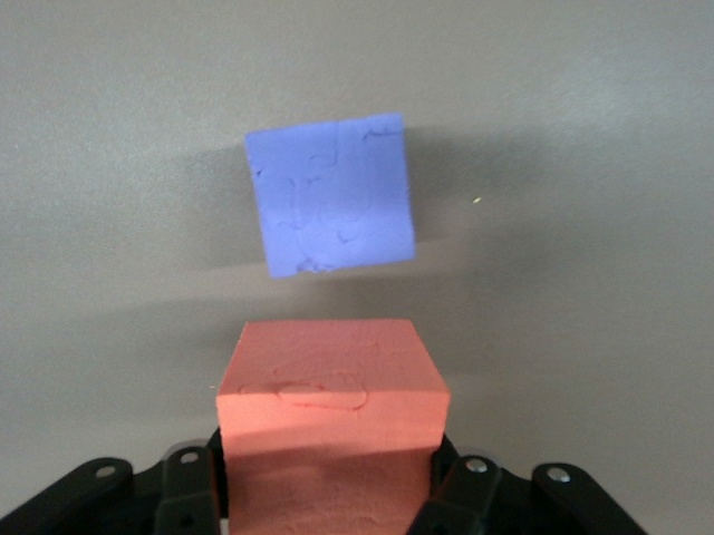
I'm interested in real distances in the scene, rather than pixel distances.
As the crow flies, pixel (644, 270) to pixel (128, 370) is 306 mm.
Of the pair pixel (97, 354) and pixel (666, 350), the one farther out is pixel (666, 350).
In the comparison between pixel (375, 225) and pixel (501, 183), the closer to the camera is pixel (375, 225).
